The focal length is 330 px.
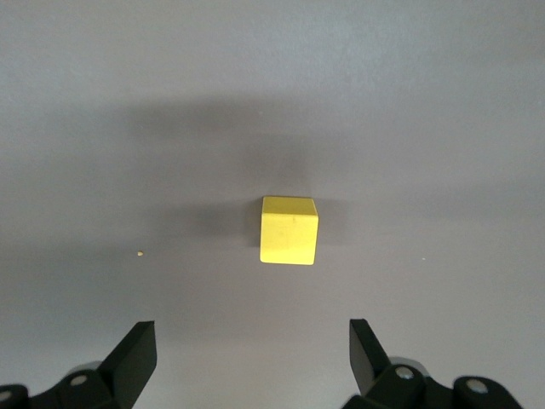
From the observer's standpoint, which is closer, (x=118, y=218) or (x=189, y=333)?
(x=118, y=218)

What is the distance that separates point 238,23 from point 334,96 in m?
0.100

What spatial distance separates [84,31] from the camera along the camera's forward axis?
0.272 m

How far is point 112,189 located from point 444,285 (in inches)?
14.11

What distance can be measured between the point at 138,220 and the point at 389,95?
266 mm

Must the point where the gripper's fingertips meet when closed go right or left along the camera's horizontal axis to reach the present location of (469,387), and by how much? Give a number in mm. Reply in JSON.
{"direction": "right", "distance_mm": 67}

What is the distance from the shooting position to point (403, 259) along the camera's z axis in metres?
0.344

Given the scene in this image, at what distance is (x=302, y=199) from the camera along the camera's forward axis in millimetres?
317

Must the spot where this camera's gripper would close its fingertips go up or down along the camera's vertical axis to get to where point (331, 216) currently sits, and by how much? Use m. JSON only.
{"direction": "up", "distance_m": 0.049}

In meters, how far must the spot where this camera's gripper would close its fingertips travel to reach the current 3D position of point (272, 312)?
0.213

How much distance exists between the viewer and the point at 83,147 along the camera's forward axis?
1.004 feet

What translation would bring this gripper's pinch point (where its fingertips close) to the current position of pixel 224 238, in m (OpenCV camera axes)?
(-0.041, -0.027, 0.174)

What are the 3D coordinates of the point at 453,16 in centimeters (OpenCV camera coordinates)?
(14.6, -15.5, 26.7)

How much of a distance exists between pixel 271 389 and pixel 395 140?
33.0 cm

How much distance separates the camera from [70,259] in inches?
13.67

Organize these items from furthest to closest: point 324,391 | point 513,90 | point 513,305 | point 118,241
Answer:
1. point 324,391
2. point 513,305
3. point 118,241
4. point 513,90

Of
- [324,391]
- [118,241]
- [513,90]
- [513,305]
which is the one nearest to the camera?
[513,90]

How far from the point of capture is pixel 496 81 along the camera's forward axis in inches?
11.15

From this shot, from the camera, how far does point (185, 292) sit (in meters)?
0.360

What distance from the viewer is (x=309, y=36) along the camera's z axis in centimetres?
27.3

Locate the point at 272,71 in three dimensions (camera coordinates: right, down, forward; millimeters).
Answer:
(-2, -116, 282)

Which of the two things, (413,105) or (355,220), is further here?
(355,220)

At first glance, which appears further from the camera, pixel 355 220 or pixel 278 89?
pixel 355 220

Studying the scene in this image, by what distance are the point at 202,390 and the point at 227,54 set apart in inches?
15.22

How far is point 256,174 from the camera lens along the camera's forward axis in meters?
0.314

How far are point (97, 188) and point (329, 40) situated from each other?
255mm

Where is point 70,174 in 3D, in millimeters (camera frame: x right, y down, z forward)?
(-197, -30, 315)
